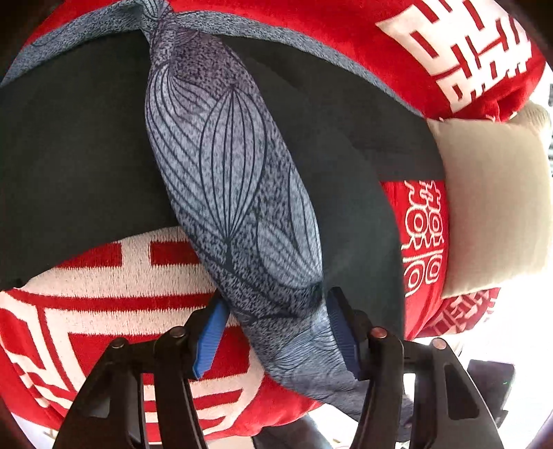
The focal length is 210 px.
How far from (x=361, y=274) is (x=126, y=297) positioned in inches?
6.43

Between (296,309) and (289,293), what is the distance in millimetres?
13

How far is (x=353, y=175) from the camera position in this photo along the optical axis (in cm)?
14.0

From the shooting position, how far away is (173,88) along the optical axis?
0.235 feet

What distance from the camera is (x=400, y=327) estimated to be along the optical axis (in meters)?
0.20

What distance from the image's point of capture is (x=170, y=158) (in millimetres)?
80

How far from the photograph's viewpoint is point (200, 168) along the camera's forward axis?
8.4 cm

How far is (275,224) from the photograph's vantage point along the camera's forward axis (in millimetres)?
101

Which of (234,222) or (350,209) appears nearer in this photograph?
(234,222)

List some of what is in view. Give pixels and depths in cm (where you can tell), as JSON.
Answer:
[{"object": "beige cushion", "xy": [493, 194]}, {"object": "pants", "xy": [80, 148]}, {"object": "blue-grey leaf-print waistband", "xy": [235, 180], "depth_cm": 9.1}, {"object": "red blanket", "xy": [103, 310]}]

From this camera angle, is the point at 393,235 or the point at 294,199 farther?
the point at 393,235

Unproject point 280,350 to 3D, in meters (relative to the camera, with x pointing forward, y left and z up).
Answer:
(0.121, -0.001, -0.073)

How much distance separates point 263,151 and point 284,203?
2.7 cm

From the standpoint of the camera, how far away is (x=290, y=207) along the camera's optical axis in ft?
0.34

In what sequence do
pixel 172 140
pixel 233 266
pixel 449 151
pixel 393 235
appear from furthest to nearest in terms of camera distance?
pixel 449 151 → pixel 393 235 → pixel 233 266 → pixel 172 140

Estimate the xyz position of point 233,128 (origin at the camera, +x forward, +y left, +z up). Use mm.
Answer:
(86, 20, 48)

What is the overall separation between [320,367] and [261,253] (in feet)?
0.34

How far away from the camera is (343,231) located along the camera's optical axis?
14.0 centimetres
